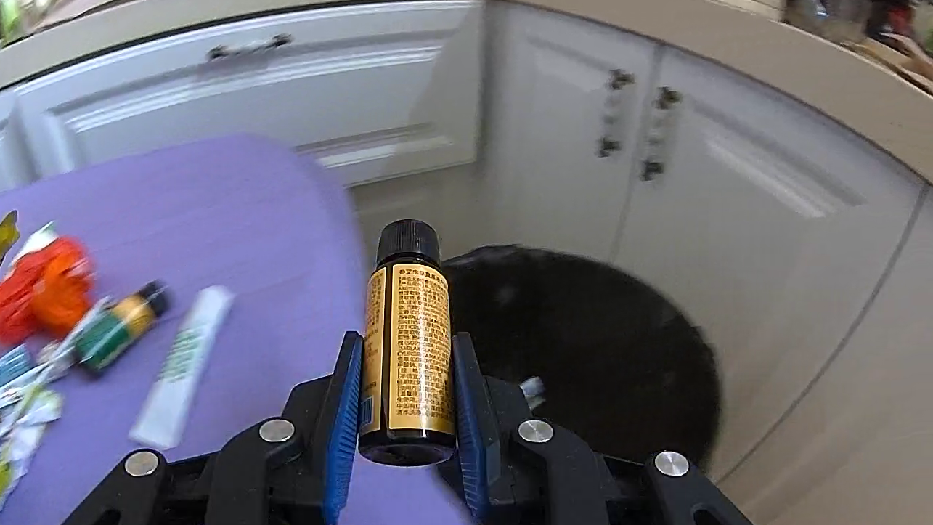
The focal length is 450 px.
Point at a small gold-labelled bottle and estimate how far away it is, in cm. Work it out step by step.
Position in the image: (411, 348)
Edges: (364, 343), (451, 343)
Apparent span = 451 - 364 = 87 px
Physical span ~ 2.2 cm
Depth = focal length * physical span / apparent span = 450 * 2.2 / 87 = 11.4 cm
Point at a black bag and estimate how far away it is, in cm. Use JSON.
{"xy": [596, 348], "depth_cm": 38.2}
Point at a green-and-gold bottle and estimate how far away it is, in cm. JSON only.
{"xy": [124, 327], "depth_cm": 20.6}
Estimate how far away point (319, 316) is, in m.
0.236
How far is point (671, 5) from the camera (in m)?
0.361
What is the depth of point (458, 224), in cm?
97.8
